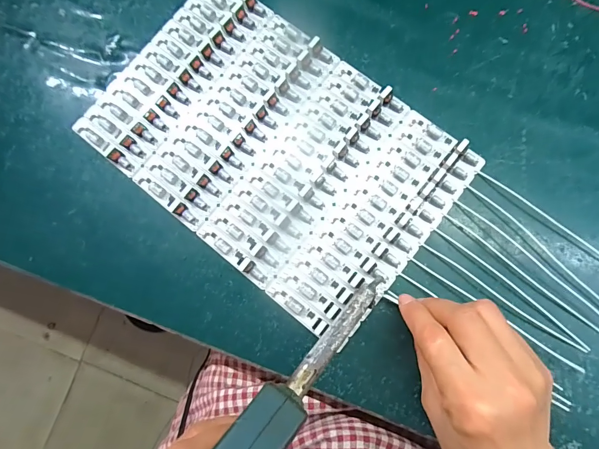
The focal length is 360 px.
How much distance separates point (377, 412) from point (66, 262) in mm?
275

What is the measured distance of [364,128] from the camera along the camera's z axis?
294 millimetres

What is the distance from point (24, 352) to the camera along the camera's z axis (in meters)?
1.070

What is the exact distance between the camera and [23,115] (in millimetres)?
331

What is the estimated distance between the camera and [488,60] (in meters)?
0.299

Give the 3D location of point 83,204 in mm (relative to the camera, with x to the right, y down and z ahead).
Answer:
(-178, -16, 313)

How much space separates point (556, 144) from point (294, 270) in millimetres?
235

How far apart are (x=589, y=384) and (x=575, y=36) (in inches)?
11.07

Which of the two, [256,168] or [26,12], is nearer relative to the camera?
[256,168]

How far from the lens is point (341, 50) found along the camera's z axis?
31.1cm

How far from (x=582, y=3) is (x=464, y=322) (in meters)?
0.301

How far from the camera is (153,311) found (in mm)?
293

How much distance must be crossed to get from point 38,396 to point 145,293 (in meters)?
1.086

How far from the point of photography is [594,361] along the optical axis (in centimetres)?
24.8

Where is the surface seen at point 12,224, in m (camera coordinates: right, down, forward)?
(-0.236, 0.001, 0.313)

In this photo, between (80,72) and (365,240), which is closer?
(365,240)

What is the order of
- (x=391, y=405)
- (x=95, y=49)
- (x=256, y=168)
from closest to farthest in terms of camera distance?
(x=391, y=405) < (x=256, y=168) < (x=95, y=49)

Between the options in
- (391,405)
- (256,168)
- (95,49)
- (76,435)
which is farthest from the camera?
(76,435)

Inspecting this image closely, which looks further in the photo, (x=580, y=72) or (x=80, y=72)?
(x=80, y=72)

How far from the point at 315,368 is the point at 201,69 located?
0.260 metres

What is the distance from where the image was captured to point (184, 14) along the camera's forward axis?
1.085 ft

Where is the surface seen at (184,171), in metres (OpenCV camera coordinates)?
(-0.094, -0.044, 0.306)

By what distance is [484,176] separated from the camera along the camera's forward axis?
281 mm
